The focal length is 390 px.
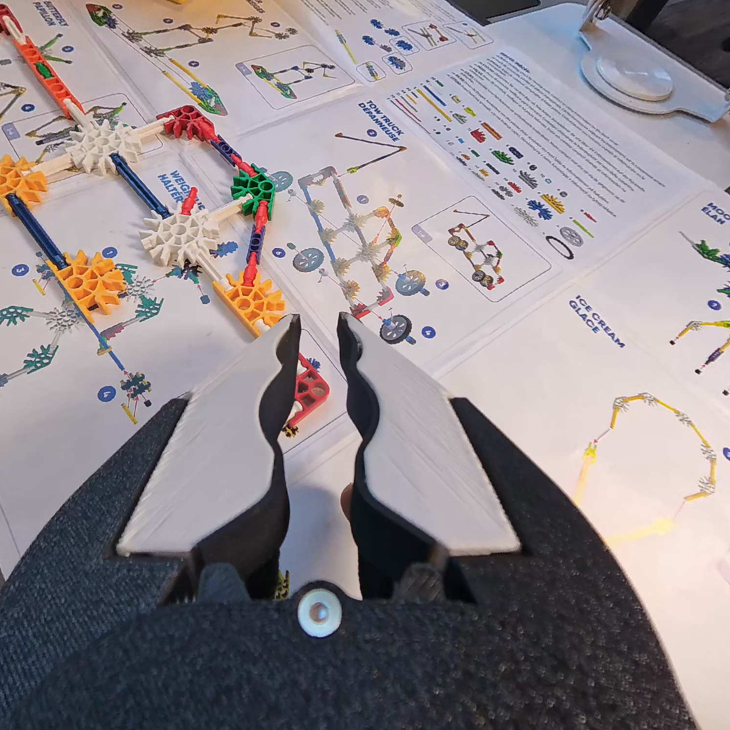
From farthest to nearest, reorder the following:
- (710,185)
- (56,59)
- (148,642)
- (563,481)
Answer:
1. (710,185)
2. (56,59)
3. (563,481)
4. (148,642)

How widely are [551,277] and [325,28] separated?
10.11 inches

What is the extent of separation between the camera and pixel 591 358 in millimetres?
212

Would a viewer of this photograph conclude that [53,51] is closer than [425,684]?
No

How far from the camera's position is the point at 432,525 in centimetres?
6.9

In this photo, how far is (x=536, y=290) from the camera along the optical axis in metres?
0.225

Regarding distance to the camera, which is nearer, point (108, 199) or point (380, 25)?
point (108, 199)

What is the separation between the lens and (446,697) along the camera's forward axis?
4.6 centimetres

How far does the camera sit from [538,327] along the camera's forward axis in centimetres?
21.4

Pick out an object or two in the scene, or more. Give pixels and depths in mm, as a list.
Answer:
- red connector [312,389]: 171 mm
- folded-out instruction sheet [489,397]: 190 mm

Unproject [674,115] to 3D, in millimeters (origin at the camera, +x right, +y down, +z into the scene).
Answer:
(242, -198, 335)

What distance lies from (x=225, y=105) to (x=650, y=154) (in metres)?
0.297

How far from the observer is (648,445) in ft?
0.644

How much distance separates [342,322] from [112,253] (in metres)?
0.131

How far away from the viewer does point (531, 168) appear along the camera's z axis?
27.4 cm

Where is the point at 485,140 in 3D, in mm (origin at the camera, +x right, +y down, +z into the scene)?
(81, -156, 278)

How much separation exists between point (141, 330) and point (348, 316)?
3.89 inches

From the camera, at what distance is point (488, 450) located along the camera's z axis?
0.085 meters
